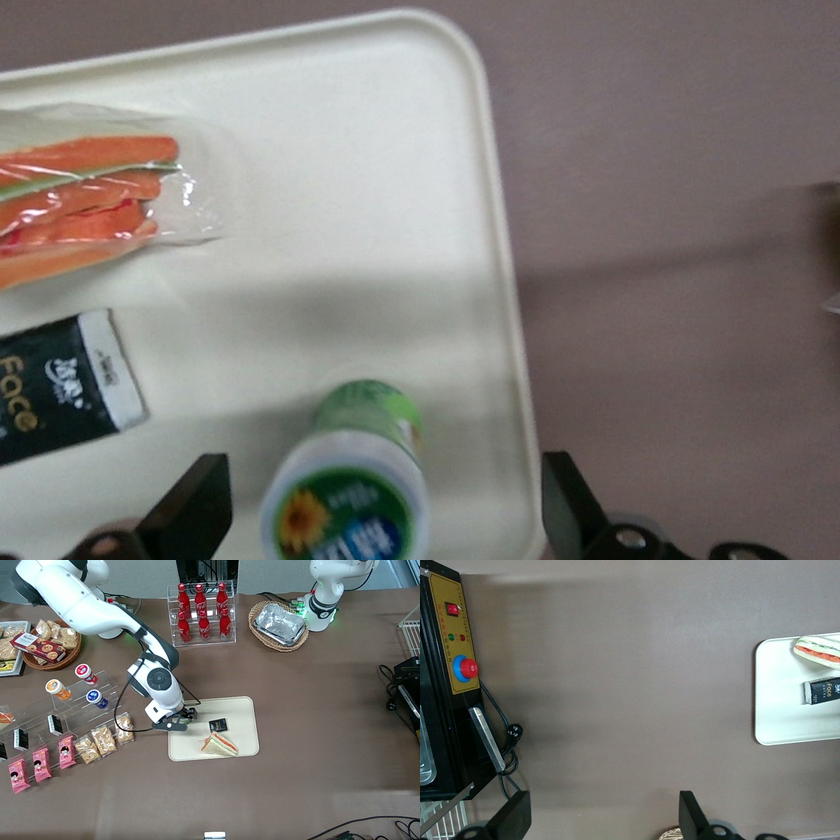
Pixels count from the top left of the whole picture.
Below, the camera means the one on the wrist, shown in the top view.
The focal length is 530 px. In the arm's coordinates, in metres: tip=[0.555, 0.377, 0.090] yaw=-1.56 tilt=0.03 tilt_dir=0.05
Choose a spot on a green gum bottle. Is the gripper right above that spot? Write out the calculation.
Green gum bottle: at (349, 495)
Where the gripper would land: (391, 448)
Offset right in the picture ≈ -0.013 m
Offset up in the picture ≈ -0.012 m
Picture right, in the arm's axes = (cos(yaw), sin(yaw)) = (cos(-1.56), sin(-1.56)) = (0.011, -1.000)
Picture up, in the arm's axes = (-sin(yaw), cos(yaw)) = (1.000, 0.011)
Move = offset right · picture right + offset up · picture up = -0.013 · (0.011, -1.000) + (-0.012) · (1.000, 0.011) = (-0.012, 0.013) m
Target = tip + move = (0.555, 0.377) + (-0.012, 0.013) = (0.543, 0.390) m
Length of the move = √((-0.012)² + 0.013²) = 0.018 m
Lined up (within 0.02 m)? 0.018 < 0.02, so yes
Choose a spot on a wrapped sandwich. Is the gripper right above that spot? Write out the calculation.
Wrapped sandwich: at (82, 204)
Where the gripper would land: (391, 448)
Offset right in the picture ≈ -0.115 m
Offset up in the picture ≈ 0.078 m
Picture right, in the arm's axes = (cos(yaw), sin(yaw)) = (cos(-1.56), sin(-1.56)) = (0.011, -1.000)
Picture up, in the arm's axes = (-sin(yaw), cos(yaw)) = (1.000, 0.011)
Move = offset right · picture right + offset up · picture up = -0.115 · (0.011, -1.000) + 0.078 · (1.000, 0.011) = (0.077, 0.116) m
Target = tip + move = (0.555, 0.377) + (0.077, 0.116) = (0.632, 0.493) m
Length of the move = √(0.077² + 0.116²) = 0.139 m
Lined up (within 0.02 m)? 0.139 ≥ 0.02, so no
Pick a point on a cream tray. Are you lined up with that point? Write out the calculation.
Cream tray: at (362, 179)
Where the gripper would land: (391, 448)
Offset right in the picture ≈ -0.017 m
Offset up in the picture ≈ 0.088 m
Picture right, in the arm's axes = (cos(yaw), sin(yaw)) = (cos(-1.56), sin(-1.56)) = (0.011, -1.000)
Picture up, in the arm's axes = (-sin(yaw), cos(yaw)) = (1.000, 0.011)
Move = offset right · picture right + offset up · picture up = -0.017 · (0.011, -1.000) + 0.088 · (1.000, 0.011) = (0.088, 0.018) m
Target = tip + move = (0.555, 0.377) + (0.088, 0.018) = (0.643, 0.395) m
Length of the move = √(0.088² + 0.018²) = 0.090 m
Lined up (within 0.02 m)? 0.090 ≥ 0.02, so no
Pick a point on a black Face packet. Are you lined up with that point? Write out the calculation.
Black Face packet: at (52, 389)
Where the gripper would land: (391, 448)
Offset right in the picture ≈ -0.142 m
Offset up in the picture ≈ 0.004 m
Picture right, in the arm's axes = (cos(yaw), sin(yaw)) = (cos(-1.56), sin(-1.56)) = (0.011, -1.000)
Picture up, in the arm's axes = (-sin(yaw), cos(yaw)) = (1.000, 0.011)
Move = offset right · picture right + offset up · picture up = -0.142 · (0.011, -1.000) + 0.004 · (1.000, 0.011) = (0.002, 0.142) m
Target = tip + move = (0.555, 0.377) + (0.002, 0.142) = (0.557, 0.519) m
Length of the move = √(0.002² + 0.142²) = 0.142 m
Lined up (within 0.02 m)? 0.142 ≥ 0.02, so no
